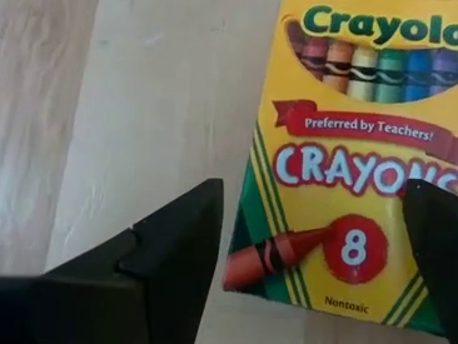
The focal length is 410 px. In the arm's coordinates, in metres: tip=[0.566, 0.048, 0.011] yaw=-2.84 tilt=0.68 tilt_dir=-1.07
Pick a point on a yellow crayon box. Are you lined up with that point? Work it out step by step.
Yellow crayon box: at (388, 124)
Going straight down, the gripper lands at: (316, 196)
Offset right in the picture ≈ 0.020 m
Offset up in the picture ≈ 0.019 m
Picture right, in the arm's axes = (cos(yaw), sin(yaw)) = (cos(-2.84), sin(-2.84)) = (-0.955, -0.297)
Picture up, in the arm's axes = (-sin(yaw), cos(yaw)) = (0.297, -0.955)
Move = offset right × picture right + offset up × picture up = 0.020 × (-0.955, -0.297) + 0.019 × (0.297, -0.955) = (-0.013, -0.024) m
New position = tip + move = (0.566, 0.048) + (-0.013, -0.024) = (0.553, 0.024) m
Length of the move = √((-0.013)² + (-0.024)²) = 0.027 m
Lined up (within 0.02 m)? 0.027 ≥ 0.02, so no
